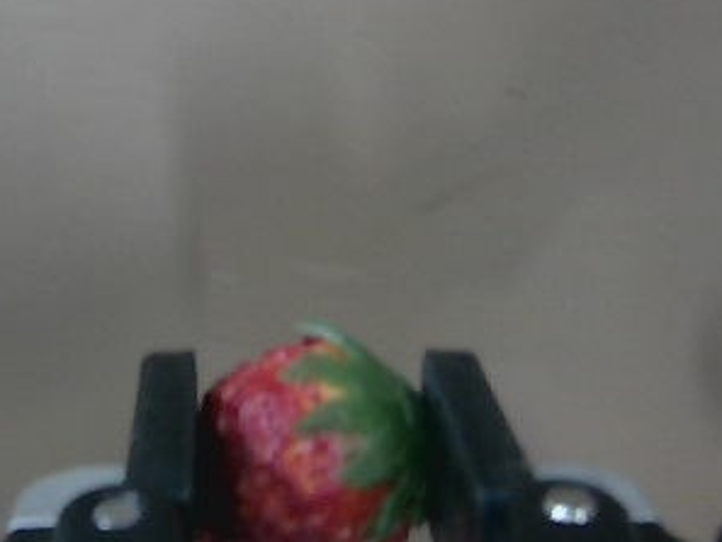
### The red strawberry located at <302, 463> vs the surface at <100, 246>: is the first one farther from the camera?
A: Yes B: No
B: No

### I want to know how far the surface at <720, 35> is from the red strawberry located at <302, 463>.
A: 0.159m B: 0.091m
B: 0.091m

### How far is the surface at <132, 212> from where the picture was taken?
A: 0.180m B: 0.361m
A: 0.180m

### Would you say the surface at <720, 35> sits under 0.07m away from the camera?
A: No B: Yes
A: No

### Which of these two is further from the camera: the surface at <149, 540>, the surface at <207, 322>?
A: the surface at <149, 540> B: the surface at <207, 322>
B: the surface at <207, 322>

